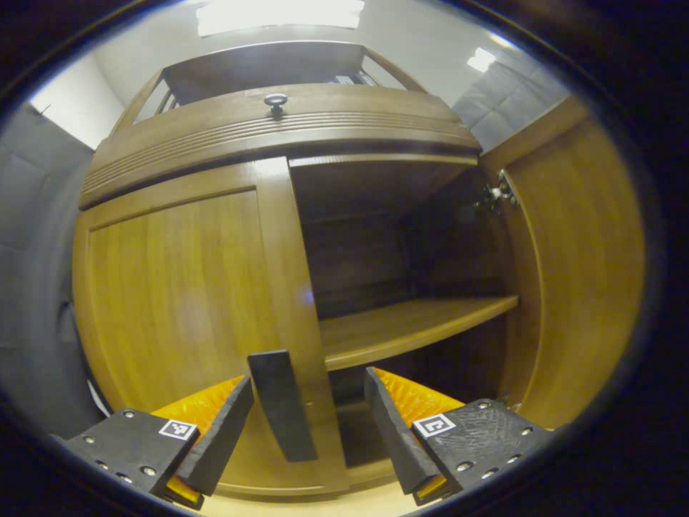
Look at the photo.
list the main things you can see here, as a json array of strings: ["wooden cabinet", "closed cabinet door", "open cabinet door", "drawer", "round knob", "shelf", "hinge", "gripper fingers", "ceiling lights"]
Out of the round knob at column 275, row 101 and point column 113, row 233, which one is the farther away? The round knob at column 275, row 101 sits farther back.
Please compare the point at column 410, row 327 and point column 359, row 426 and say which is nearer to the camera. It looks like the point at column 410, row 327 is nearer.
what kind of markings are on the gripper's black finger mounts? each one has a small black and white square tag that looks like a fiducial marker.
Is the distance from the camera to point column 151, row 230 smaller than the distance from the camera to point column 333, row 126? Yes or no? yes
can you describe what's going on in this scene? a gripper is in front of a wooden cabinet, seen through a fisheye lens. the right door is swung open, showing a mostly bare, dark inside with a shelf, while the left door is shut. there's a drawer above the doors and lights on the ceiling.
